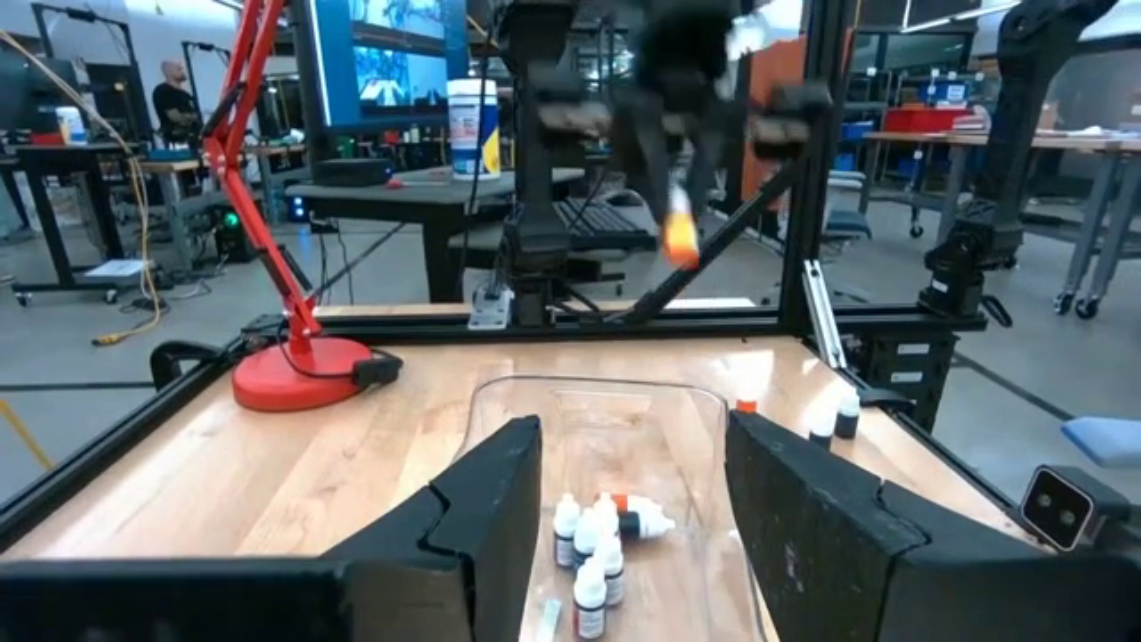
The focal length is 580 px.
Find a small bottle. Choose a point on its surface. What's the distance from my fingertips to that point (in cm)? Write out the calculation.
Where the fingertips would meet: pixel (628, 428), depth ≈ 11.0 cm
Small bottle: pixel (567, 510), depth ≈ 40.2 cm
Ahead = object depth - fingertip depth = 40.2 - 11.0 = 29.2 cm
Right of the fingertips ≈ -1.5 cm
Down from the fingertips ≈ 10.9 cm
Distance = √(ahead² + right² + down²) = √(29.2² + (-1.5)² + 10.9²) = 31.2 cm
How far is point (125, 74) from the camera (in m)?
3.601
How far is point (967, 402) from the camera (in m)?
2.281
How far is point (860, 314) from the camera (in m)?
0.778
